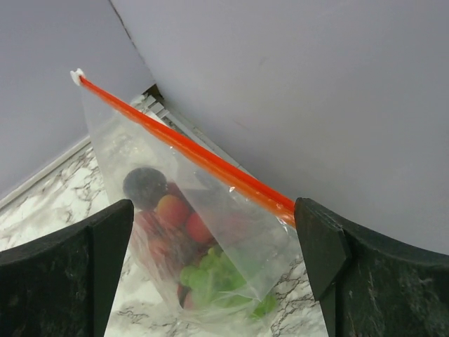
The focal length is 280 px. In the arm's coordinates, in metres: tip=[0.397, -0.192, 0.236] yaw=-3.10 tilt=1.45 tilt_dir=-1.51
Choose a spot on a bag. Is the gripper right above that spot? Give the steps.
Bag: pixel (186, 242)
Where the gripper would land: (256, 281)
Error right in the image: about -0.061 m
Error up in the image: about 0.026 m
Image right, in the arm's axes = (cos(yaw), sin(yaw)) = (cos(-3.10), sin(-3.10)) = (-0.999, -0.042)
Image up, in the arm's axes = (-sin(yaw), cos(yaw)) = (0.042, -0.999)
Move = error right * image right + error up * image up = -0.061 * (-0.999, -0.042) + 0.026 * (0.042, -0.999) = (0.062, -0.023) m
Target = tip + move = (0.397, -0.192) + (0.062, -0.023) = (0.459, -0.215) m
Length of the move = sqrt(0.062^2 + (-0.023)^2) = 0.066 m
Lined up (within 0.02 m)? 0.066 >= 0.02, so no
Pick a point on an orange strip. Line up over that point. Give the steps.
Orange strip: pixel (264, 196)
Where the gripper would land: (256, 281)
Error right in the image: about 0.028 m
Error up in the image: about 0.002 m
Image right, in the arm's axes = (cos(yaw), sin(yaw)) = (cos(-3.10), sin(-3.10)) = (-0.999, -0.042)
Image up, in the arm's axes = (-sin(yaw), cos(yaw)) = (0.042, -0.999)
Move = error right * image right + error up * image up = 0.028 * (-0.999, -0.042) + 0.002 * (0.042, -0.999) = (-0.028, -0.003) m
Target = tip + move = (0.397, -0.192) + (-0.028, -0.003) = (0.369, -0.195) m
Length of the move = sqrt((-0.028)^2 + (-0.003)^2) = 0.028 m
Lined up already (within 0.02 m)? 0.028 >= 0.02, so no
